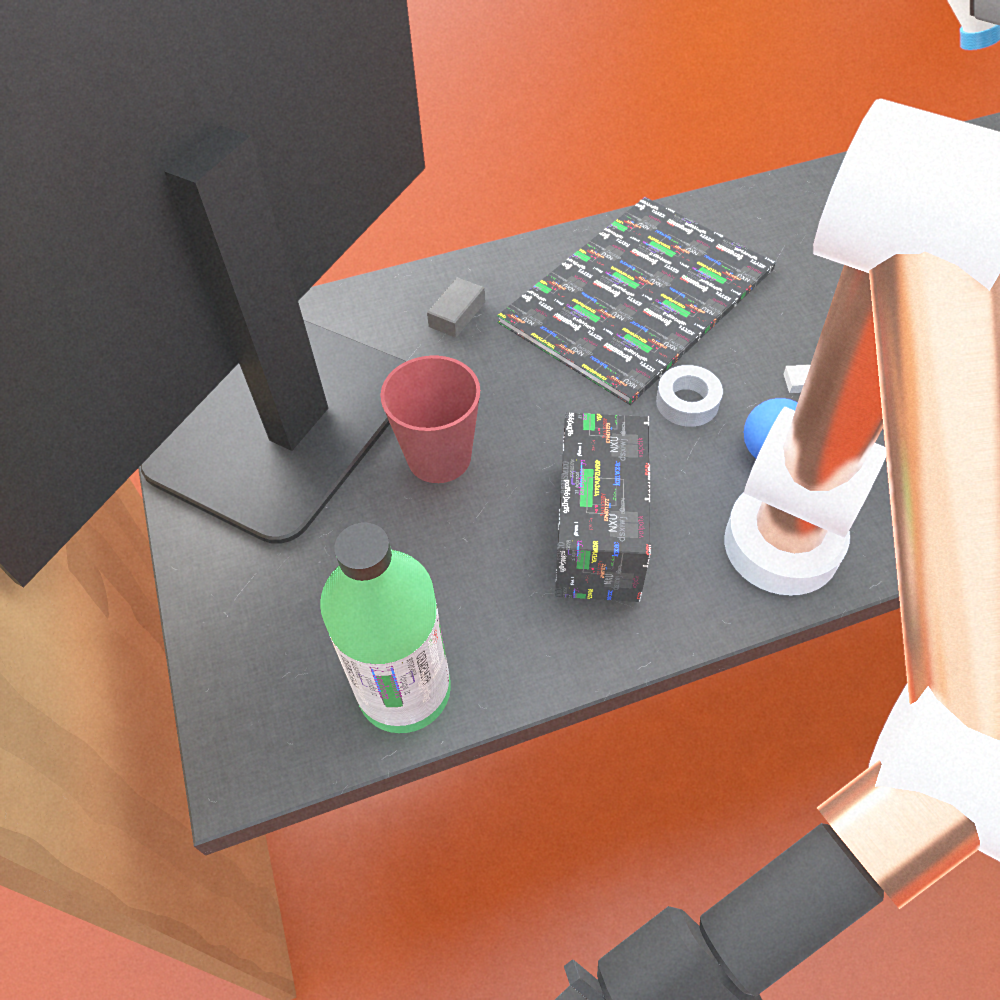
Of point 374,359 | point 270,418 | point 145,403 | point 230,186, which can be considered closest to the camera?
point 230,186

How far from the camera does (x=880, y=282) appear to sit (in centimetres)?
38.6

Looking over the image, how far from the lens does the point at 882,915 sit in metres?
1.122

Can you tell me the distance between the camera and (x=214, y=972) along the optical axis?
84.5cm

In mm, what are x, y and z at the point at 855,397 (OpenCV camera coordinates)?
(196, -56, 486)

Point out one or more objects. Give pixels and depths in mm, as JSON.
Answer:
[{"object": "book", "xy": [636, 298], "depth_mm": 863}, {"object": "block", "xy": [456, 307], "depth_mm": 845}]

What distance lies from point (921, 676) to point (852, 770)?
92.9cm

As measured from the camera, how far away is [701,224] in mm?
938

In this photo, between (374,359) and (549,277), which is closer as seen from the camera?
(374,359)

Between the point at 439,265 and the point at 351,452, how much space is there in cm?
25.8

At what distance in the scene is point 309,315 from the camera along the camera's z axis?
87.6 cm

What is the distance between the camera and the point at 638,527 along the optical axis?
0.638m

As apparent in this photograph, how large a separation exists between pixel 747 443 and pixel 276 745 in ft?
1.449

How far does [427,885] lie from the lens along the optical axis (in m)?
1.156

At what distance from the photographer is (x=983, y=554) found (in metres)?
0.373

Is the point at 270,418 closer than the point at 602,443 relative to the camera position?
No

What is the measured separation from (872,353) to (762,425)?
274 mm

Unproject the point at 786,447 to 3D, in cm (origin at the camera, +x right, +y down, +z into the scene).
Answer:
(19.1, -3.5, 59.0)
